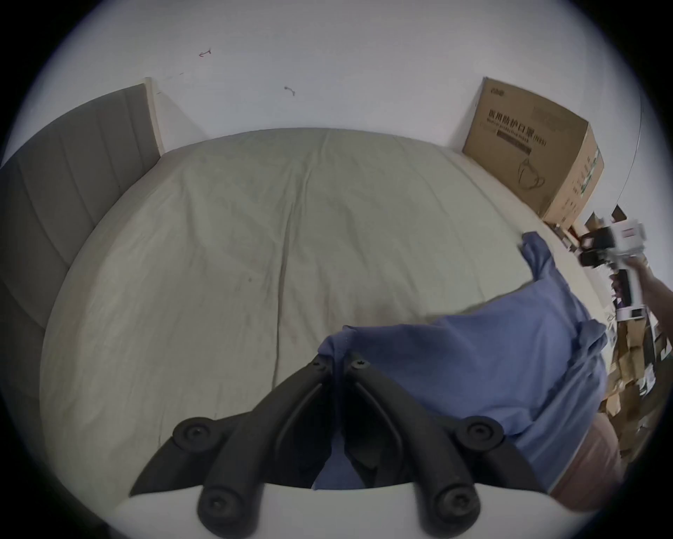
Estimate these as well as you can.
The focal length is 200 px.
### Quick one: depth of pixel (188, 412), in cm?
Approximately 11.0 cm

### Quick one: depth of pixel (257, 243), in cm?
Approximately 23.6 cm

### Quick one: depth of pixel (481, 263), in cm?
Approximately 25.9 cm

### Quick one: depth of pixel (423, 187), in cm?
Approximately 39.1 cm

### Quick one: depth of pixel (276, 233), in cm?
Approximately 24.9 cm

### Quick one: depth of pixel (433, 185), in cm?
Approximately 41.3 cm

